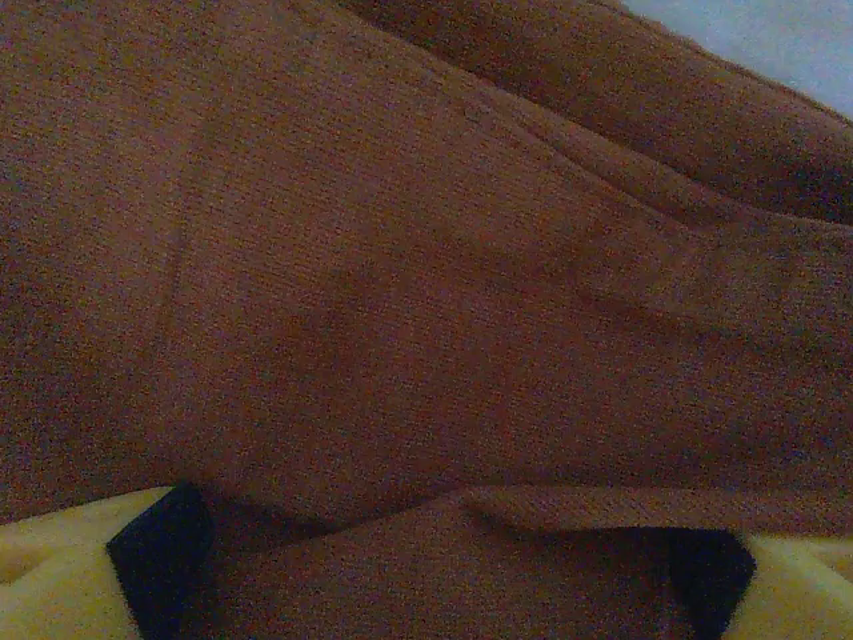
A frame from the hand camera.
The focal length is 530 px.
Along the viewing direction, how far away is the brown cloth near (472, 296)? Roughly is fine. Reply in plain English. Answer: About 111 mm from the camera.
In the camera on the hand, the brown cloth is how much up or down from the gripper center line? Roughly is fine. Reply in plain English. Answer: 22 mm up relative to the gripper axis.
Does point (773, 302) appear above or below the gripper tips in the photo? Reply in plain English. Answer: In the photo, point (773, 302) is above the gripper tips.
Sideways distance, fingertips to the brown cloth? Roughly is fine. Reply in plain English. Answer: I'd say 8 mm right.
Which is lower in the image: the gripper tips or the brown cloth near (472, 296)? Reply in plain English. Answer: In the image, the gripper tips appear lower than the brown cloth near (472, 296).
